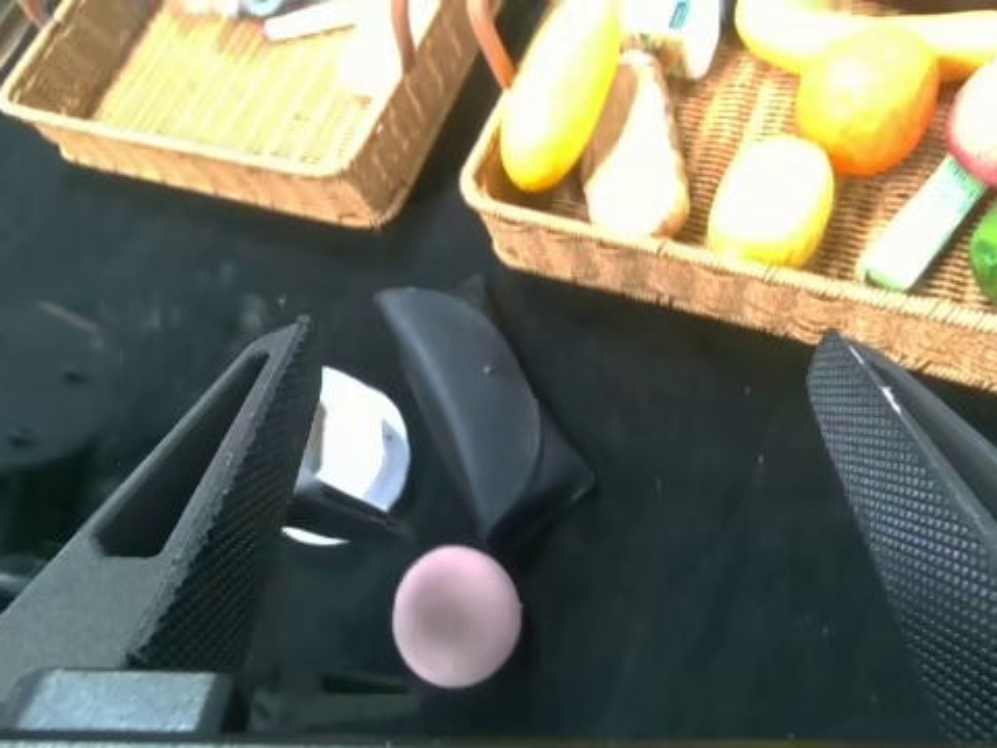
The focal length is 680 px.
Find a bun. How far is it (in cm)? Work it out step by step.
Location: (457, 611)
Edge pixels: (457, 545), (457, 688)
Apparent size = 688 - 545 = 143 px
Actual size ≈ 7.0 cm
Distance from the camera = focal length × actual size / apparent size = 680 × 7.0 / 143 = 33.3 cm
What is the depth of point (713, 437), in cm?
37.4
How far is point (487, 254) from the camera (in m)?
0.463
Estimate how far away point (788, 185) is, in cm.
34.9
